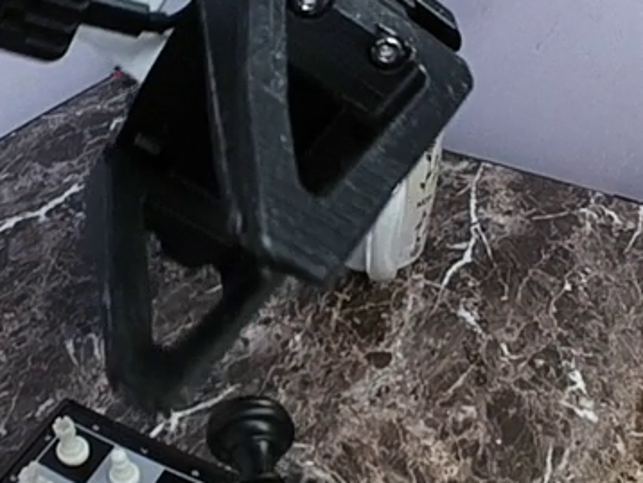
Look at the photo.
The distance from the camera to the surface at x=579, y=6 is 551mm.
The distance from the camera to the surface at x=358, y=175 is 105mm.
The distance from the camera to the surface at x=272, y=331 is 413mm.
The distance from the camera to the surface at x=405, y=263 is 457mm.
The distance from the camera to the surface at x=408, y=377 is 387mm.
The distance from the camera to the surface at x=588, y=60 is 577mm.
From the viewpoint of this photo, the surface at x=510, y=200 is 554mm away.
